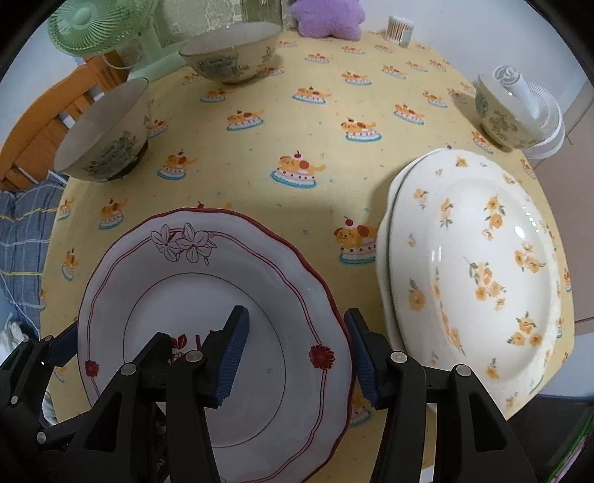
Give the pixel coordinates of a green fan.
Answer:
(104, 29)

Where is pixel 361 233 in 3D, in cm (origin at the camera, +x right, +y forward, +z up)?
(4.7, 15.9, 1.5)

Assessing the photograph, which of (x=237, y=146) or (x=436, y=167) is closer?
(x=436, y=167)

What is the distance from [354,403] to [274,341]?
0.071m

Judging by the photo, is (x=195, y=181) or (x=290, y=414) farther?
(x=195, y=181)

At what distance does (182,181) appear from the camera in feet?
0.579

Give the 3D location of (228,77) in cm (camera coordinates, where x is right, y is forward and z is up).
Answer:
(-7.5, 19.1, 19.9)

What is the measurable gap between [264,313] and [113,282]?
0.101 m

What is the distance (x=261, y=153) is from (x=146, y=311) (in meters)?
0.153

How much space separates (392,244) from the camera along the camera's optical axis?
0.370ft

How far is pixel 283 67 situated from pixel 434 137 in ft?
0.701

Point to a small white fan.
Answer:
(535, 108)

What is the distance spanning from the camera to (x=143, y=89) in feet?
0.423

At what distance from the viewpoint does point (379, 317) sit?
14.1 cm

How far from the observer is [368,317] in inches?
5.56

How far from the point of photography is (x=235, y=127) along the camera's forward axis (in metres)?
0.194

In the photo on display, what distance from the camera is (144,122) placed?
149mm

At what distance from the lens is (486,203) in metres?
0.139

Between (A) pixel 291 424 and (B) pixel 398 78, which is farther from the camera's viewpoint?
(B) pixel 398 78
